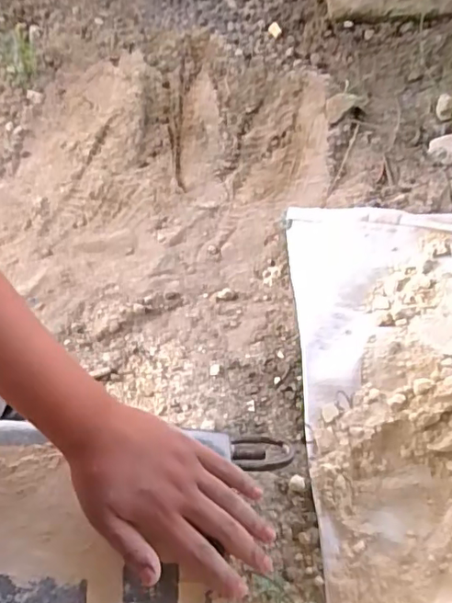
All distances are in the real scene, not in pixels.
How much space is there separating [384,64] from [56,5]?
1.526 ft

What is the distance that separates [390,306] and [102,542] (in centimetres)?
41.9

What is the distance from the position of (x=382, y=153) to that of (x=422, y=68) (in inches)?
5.99

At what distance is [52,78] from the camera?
0.795 meters

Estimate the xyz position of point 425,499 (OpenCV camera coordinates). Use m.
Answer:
(0.211, 0.212, 0.582)

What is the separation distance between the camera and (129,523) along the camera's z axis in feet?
1.341

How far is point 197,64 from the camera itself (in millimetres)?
814

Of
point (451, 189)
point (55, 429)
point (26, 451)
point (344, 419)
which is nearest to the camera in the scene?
point (55, 429)

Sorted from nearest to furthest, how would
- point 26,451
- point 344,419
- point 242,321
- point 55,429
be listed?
point 55,429 → point 26,451 → point 344,419 → point 242,321

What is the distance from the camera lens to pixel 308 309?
2.162 feet

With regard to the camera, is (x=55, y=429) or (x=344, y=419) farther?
(x=344, y=419)

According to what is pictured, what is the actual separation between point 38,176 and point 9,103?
12.4 centimetres

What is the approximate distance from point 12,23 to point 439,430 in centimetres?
76.5

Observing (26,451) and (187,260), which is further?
(187,260)

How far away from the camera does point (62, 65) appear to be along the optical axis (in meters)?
0.803

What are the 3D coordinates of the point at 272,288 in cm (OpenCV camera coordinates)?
(5.5, -1.3, 69.0)

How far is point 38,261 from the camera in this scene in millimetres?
685

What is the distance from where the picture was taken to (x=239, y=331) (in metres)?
0.660

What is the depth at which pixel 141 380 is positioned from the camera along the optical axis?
61.4cm

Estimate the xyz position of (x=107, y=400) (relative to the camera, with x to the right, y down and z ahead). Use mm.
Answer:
(-93, 79, 428)

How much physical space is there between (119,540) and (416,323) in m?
0.414

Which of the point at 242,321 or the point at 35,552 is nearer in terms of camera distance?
the point at 35,552

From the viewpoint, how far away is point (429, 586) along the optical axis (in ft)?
1.757
